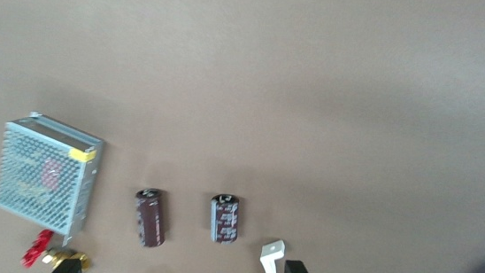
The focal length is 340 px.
1. Hey, quick one: is the metal box near (49, 158) or the electrolytic capacitor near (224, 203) the smaller object in real life?
The electrolytic capacitor
2. Which way must the metal box near (49, 158) move to reach the electrolytic capacitor, left or right?
Right
3. Using the electrolytic capacitor as the anchor, which vertical direction in the image is the metal box near (49, 158)? Answer up or down.
Up
